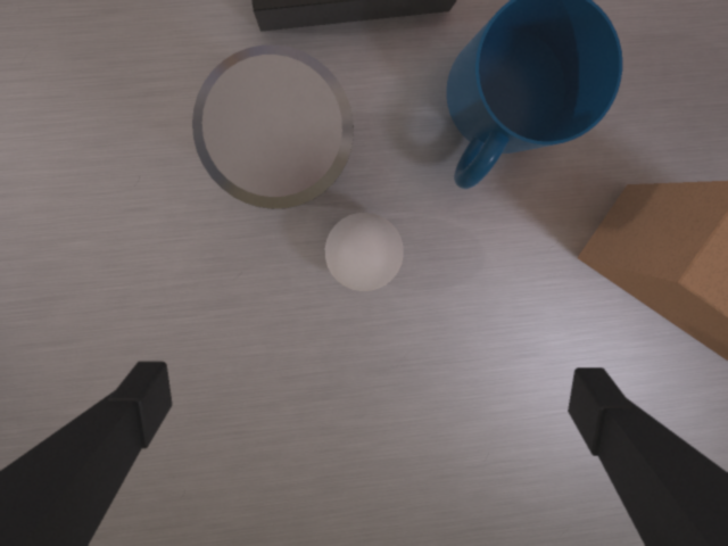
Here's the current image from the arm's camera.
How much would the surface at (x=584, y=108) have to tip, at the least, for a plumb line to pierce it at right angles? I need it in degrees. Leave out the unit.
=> 89
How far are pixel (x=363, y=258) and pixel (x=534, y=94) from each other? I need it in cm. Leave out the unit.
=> 13.9
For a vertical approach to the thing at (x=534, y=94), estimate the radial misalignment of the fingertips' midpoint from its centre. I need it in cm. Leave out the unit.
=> 14.5
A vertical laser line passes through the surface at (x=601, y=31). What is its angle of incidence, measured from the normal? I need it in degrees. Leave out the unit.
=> 90
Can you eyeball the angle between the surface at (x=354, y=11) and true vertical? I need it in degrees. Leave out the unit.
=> 0
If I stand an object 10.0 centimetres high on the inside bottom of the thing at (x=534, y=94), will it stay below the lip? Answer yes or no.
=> No.
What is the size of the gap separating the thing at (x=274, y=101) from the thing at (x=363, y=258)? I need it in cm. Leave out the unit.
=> 1.7
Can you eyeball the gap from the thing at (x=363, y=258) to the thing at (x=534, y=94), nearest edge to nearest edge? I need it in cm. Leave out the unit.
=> 3.9
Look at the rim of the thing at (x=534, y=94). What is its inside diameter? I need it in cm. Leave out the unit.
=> 6.7
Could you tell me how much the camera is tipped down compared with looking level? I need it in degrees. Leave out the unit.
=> 81
